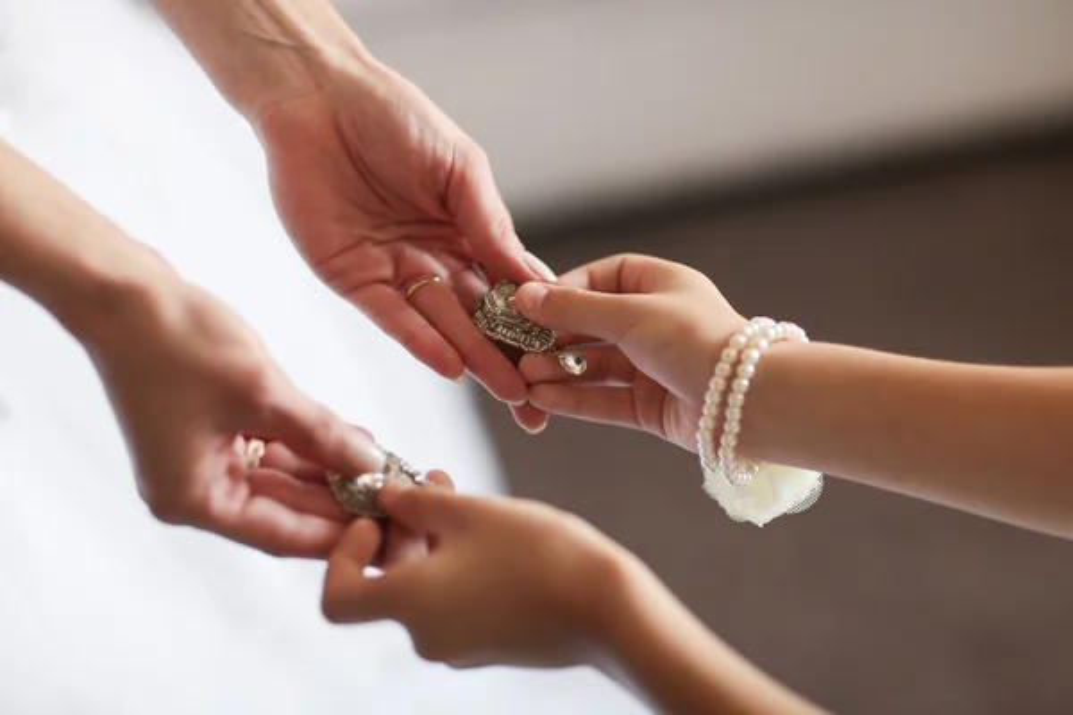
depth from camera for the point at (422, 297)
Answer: The depth is 26.0 inches.
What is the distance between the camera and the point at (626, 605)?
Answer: 18.6 inches from the camera.
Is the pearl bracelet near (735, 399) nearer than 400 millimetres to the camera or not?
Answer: No.
